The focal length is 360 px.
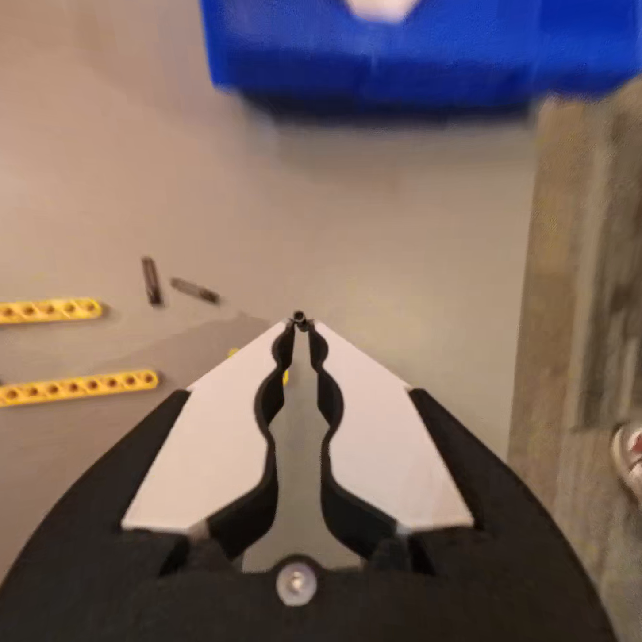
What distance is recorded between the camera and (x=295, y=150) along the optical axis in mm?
194

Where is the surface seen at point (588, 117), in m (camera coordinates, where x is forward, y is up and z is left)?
(1.163, 0.586, -0.783)

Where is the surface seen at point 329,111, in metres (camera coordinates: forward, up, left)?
(0.199, 0.107, -0.003)

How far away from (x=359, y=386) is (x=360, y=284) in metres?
0.111

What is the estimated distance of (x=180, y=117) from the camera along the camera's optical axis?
0.179m

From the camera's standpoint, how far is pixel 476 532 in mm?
61

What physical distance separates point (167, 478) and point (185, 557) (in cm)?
1.6

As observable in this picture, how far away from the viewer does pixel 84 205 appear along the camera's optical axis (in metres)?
0.165

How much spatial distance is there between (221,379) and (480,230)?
18.7 cm

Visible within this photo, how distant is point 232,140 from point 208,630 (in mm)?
195

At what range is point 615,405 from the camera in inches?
46.85

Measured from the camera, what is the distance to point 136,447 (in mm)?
75

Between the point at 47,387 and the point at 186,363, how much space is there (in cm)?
6.0

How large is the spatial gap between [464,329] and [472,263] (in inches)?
1.54

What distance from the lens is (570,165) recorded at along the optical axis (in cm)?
114.5

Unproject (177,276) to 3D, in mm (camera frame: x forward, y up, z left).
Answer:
(175, 20, 71)

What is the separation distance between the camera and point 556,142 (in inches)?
44.61

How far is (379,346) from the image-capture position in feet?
0.665
